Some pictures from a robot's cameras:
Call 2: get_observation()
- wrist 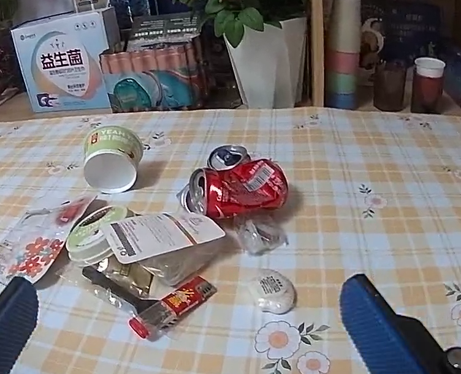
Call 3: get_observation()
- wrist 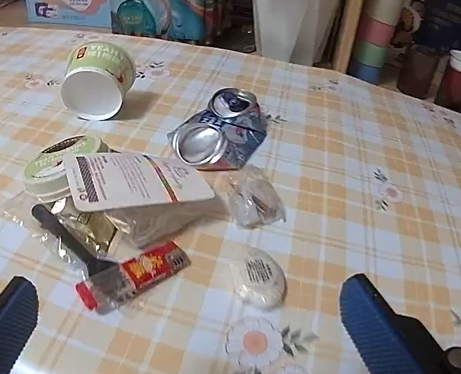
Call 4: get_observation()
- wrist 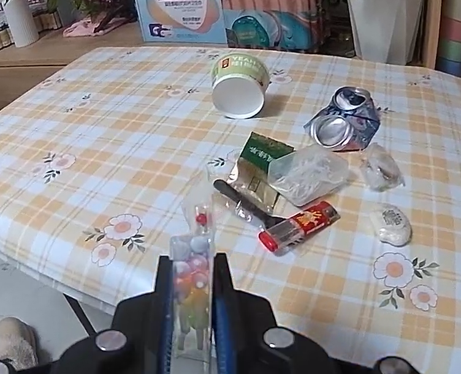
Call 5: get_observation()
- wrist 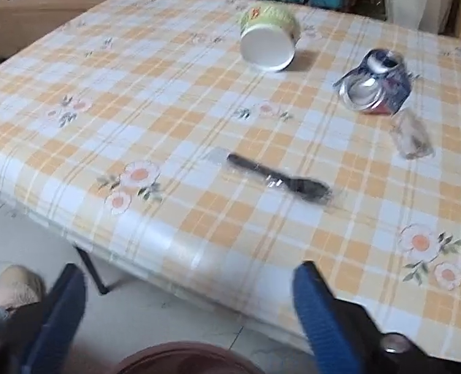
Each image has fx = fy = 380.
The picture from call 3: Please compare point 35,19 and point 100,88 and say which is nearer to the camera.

point 100,88

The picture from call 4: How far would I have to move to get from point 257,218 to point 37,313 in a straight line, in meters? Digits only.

0.760

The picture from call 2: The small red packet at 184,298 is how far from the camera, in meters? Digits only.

0.330

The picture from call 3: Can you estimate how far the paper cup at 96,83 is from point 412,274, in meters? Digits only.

0.364

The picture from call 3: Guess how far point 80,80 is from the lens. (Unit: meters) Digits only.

0.372

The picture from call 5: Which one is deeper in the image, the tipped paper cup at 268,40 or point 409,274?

tipped paper cup at 268,40

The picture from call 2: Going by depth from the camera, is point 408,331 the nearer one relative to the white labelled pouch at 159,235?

Yes

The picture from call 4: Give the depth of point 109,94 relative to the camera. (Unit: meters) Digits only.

0.636

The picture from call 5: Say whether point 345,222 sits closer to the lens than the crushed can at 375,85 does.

Yes

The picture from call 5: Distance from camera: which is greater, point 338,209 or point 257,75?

point 257,75

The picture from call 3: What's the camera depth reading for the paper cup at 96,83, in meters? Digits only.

0.374

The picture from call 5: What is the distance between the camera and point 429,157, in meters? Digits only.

0.362

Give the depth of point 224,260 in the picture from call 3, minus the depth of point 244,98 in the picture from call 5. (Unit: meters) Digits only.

-0.156

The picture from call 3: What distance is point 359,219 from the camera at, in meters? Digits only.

0.345

